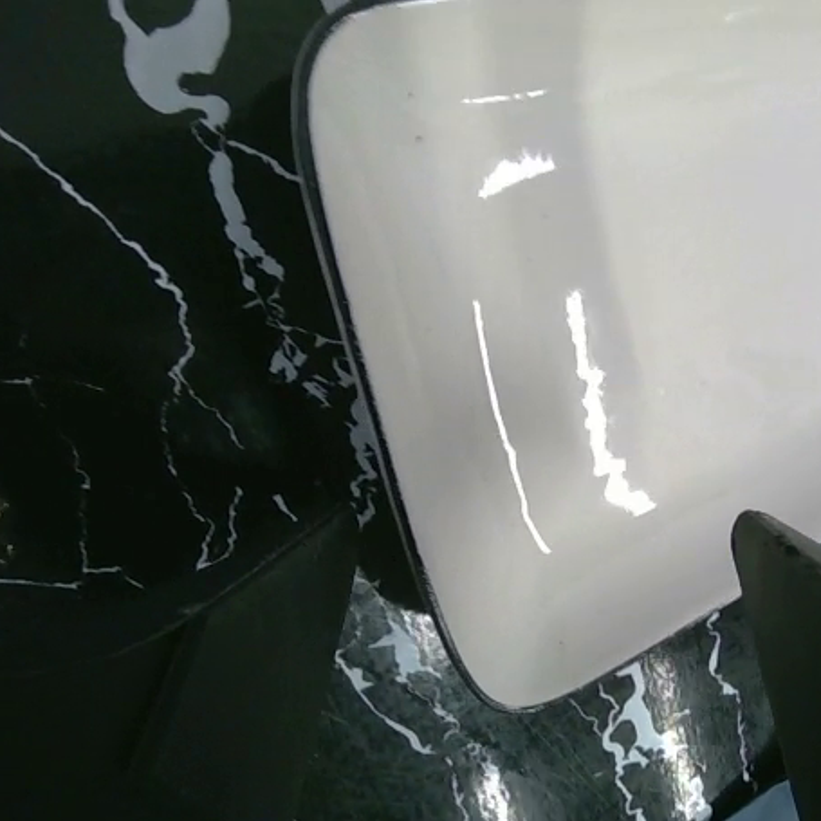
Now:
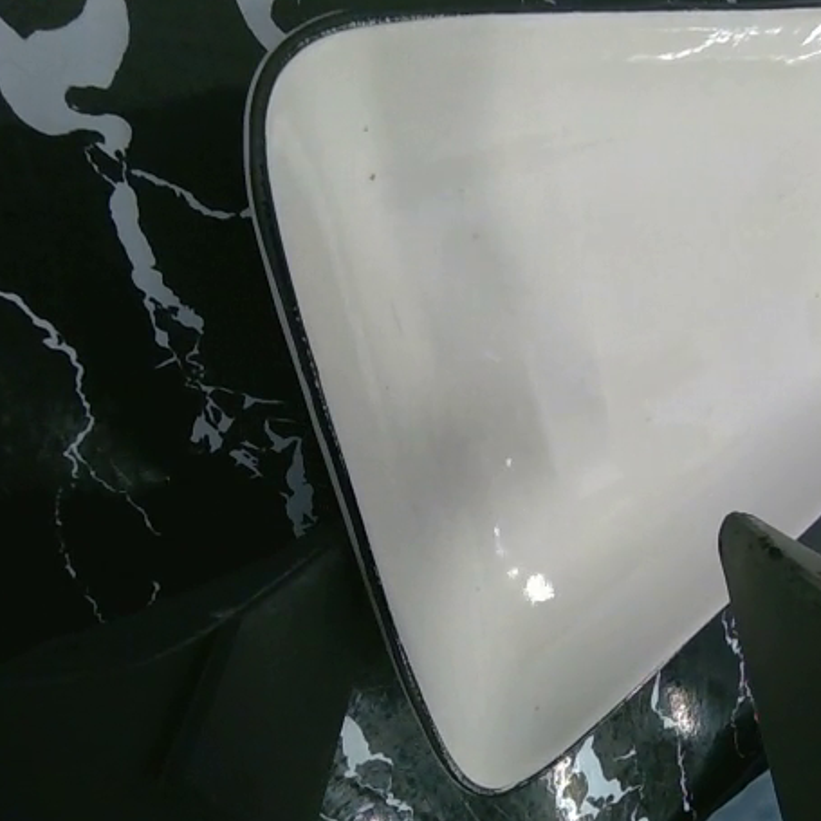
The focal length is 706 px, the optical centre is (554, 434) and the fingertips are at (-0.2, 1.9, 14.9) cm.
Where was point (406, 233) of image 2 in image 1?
[457, 196]
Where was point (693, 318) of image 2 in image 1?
[762, 286]
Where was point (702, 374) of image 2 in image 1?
[771, 343]
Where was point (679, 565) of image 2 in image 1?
[710, 533]
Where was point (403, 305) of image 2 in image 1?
[452, 261]
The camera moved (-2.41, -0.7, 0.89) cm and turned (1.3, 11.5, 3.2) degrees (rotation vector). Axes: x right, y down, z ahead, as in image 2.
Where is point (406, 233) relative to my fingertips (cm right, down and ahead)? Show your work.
In image 1: (457, 196)
Lens distortion: small
Without the rotation = (457, 196) rotated by (-1.3, -11.5, -3.2) degrees = (294, 212)
Disparity in x = 294 - 406 = -112 px
Pixels from centre = 294 - 554 = -260 px
Depth = (focal length · move right - pixels from centre · move ahead) / disparity = (706 · (-2.41) - (-260) · 0.89) / (-112) = (-1701.46 - (-231.4)) / (-112) = -1470.06 / (-112) = 13.1 cm
Right of the camera = (x - centre x) · depth / focal length = (406 - 554) · 13.1 / 706 = -2.7 cm
Down from the camera = (y - centre y) · depth / focal length = (233 - 434) · 13.1 / 706 = -3.7 cm
Offset = (right, down, depth) - fingertips = (-2.7, -3.7, 13.1) - (-0.2, 1.9, 14.9) = (-2.5, -5.6, -1.8) cm
If I closed now, would that point be between the fingertips? no
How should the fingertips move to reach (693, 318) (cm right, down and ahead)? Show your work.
In image 1: (762, 286)
Lens distortion: small
Without the rotation = (762, 286) rotated by (-1.3, -11.5, -3.2) degrees = (607, 301)
Disparity in x = 607 - 693 = -86 px
Pixels from centre = 607 - 554 = 53 px
Depth = (focal length · move right - pixels from centre · move ahead) / disparity = (706 · (-2.41) - 53 · 0.89) / (-86) = (-1701.46 - 47.17) / (-86) = -1748.63 / (-86) = 20.3 cm
Right of the camera = (x - centre x) · depth / focal length = (693 - 554) · 20.3 / 706 = 4.0 cm
Down from the camera = (y - centre y) · depth / focal length = (318 - 434) · 20.3 / 706 = -3.3 cm
Offset = (right, down, depth) - fingertips = (4.0, -3.3, 20.3) - (-0.2, 1.9, 14.9) = (4.2, -5.2, 5.4) cm
If I closed now, would that point be between the fingertips? no
